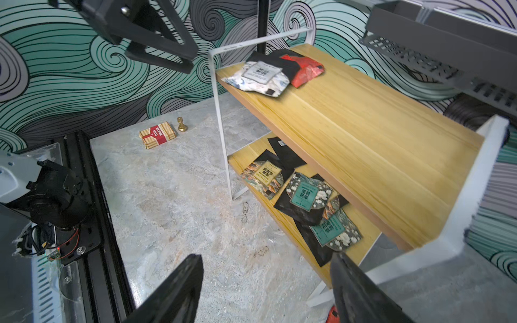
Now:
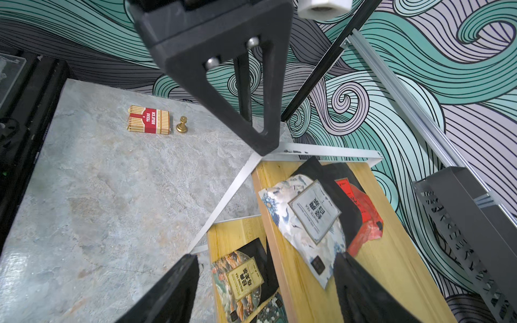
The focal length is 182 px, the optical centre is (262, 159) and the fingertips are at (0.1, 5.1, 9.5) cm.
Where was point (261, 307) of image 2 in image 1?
[287, 183]
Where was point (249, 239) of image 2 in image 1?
[260, 152]
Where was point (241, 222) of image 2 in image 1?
[249, 146]
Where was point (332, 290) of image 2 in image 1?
[285, 100]
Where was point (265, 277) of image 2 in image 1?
[281, 167]
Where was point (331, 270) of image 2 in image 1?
[280, 91]
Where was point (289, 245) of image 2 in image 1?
[251, 94]
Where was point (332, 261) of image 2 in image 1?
[280, 88]
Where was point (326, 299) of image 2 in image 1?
[281, 104]
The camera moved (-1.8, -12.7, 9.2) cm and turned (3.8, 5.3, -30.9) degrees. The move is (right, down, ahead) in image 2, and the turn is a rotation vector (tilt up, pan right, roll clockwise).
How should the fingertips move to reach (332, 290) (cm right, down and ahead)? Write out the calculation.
Match in image 1: (285, 100)
Lens distortion: small, but non-square pixels can throw off triangulation
Depth ≈ 14.0 cm
Right of the camera ≈ 5.4 cm
Down from the camera ≈ 9.4 cm
Offset = (right, down, depth) − fingertips = (5.4, 9.4, 14.0) − (0.1, 5.1, 9.5) = (5.3, 4.3, 4.5) cm
Between the fingers? no
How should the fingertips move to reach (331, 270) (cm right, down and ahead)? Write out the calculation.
Match in image 1: (280, 91)
Lens distortion: small, but non-square pixels can throw off triangulation
Depth ≈ 14.5 cm
Right of the camera ≈ 5.5 cm
Down from the camera ≈ 8.3 cm
Offset = (right, down, depth) − fingertips = (5.5, 8.3, 14.5) − (0.1, 5.1, 9.5) = (5.4, 3.2, 5.0) cm
Between the fingers? no
